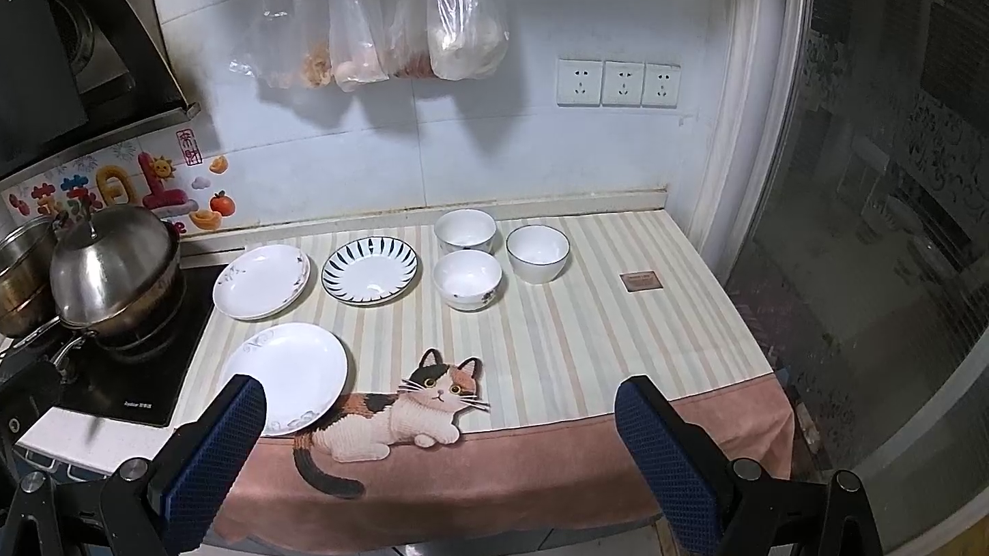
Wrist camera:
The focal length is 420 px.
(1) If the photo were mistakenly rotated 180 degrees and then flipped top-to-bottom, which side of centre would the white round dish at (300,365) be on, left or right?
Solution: right
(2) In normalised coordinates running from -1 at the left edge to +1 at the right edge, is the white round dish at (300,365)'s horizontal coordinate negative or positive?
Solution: negative
